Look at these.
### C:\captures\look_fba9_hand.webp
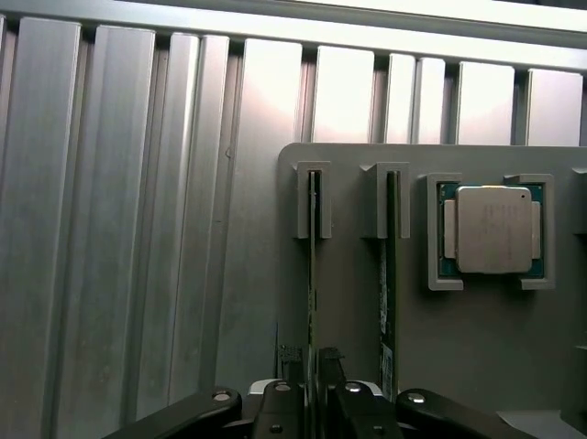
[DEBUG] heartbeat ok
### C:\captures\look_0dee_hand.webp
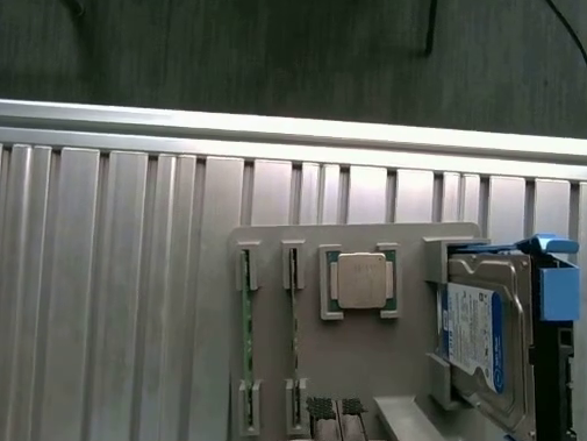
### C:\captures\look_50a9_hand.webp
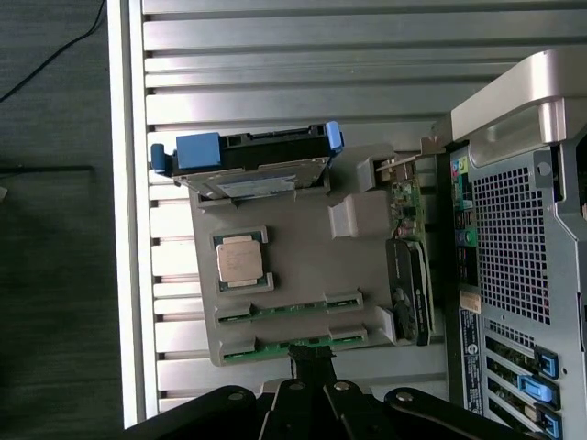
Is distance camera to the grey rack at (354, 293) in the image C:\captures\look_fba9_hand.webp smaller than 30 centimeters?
yep
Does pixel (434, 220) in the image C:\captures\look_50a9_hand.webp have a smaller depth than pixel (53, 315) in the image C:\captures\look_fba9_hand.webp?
nope
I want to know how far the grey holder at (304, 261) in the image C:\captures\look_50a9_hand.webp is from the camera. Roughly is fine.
approx. 37 centimeters
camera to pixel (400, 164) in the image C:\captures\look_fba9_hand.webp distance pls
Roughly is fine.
approx. 16 centimeters
